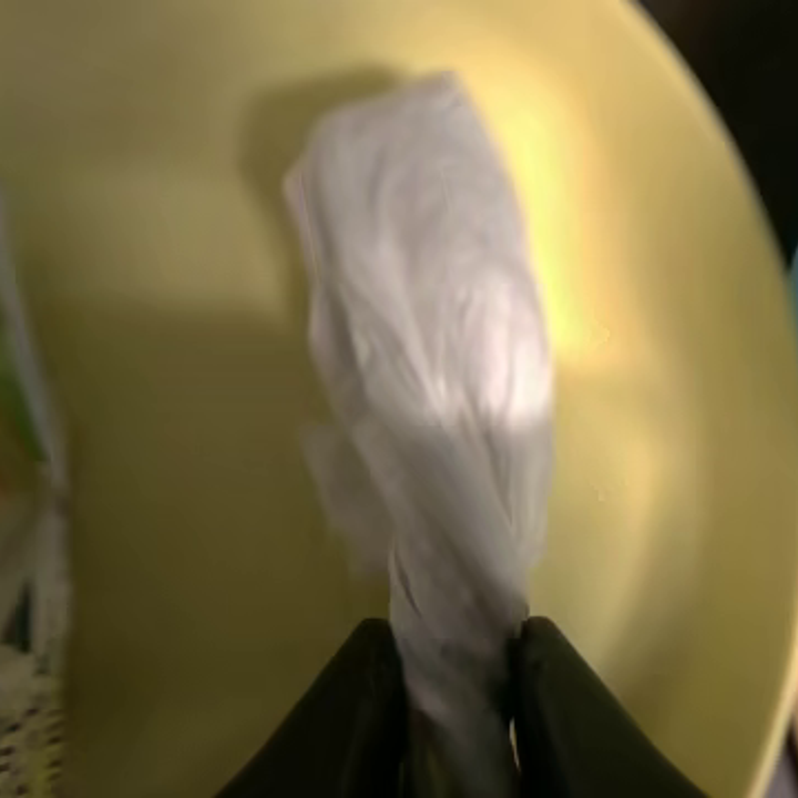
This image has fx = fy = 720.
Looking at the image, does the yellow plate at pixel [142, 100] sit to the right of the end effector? No.
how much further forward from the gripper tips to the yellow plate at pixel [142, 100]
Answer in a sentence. The gripper's remaining advance to be level with the yellow plate at pixel [142, 100] is 1.9 inches.
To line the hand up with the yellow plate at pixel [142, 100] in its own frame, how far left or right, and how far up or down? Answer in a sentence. The in-plane displacement from the gripper axis to the yellow plate at pixel [142, 100] amounts to 1.8 inches left and 2.6 inches up.
